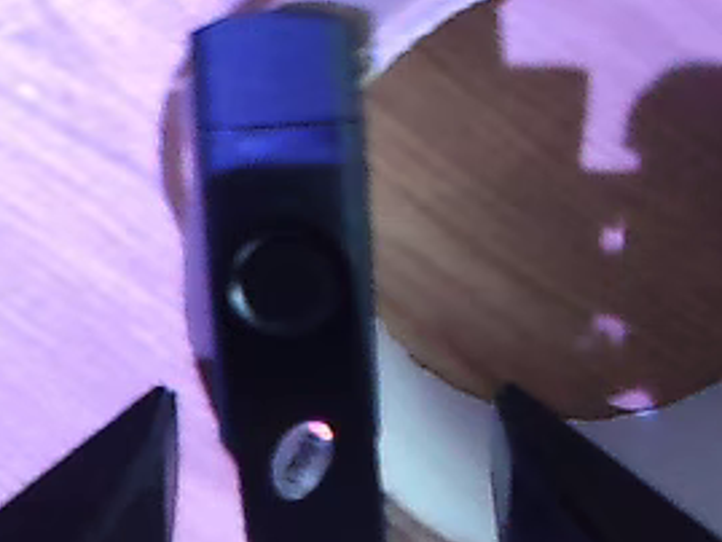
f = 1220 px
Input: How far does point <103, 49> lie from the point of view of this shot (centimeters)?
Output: The camera is 19.4 cm from point <103, 49>.
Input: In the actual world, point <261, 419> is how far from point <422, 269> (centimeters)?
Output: About 6.5 cm.
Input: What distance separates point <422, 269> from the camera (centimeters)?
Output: Roughly 20.2 cm.
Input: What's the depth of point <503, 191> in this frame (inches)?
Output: Estimated at 7.7 in.
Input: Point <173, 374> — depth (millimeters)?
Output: Somewhere near 211 mm.
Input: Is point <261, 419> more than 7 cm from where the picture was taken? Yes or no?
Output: yes
